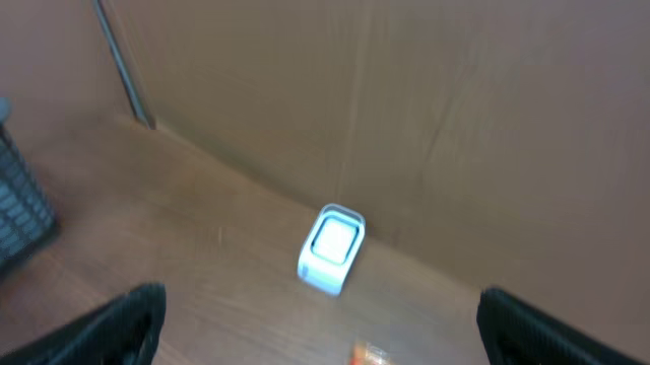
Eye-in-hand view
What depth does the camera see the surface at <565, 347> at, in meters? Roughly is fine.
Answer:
That's 0.06 m.
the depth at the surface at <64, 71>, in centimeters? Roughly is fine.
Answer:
That's 87 cm.
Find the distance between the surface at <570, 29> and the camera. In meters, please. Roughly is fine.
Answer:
Close to 0.33 m.
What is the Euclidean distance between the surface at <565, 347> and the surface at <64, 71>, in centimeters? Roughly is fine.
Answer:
~114 cm
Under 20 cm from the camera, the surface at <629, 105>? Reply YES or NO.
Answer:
NO
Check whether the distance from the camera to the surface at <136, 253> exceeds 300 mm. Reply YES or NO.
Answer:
YES
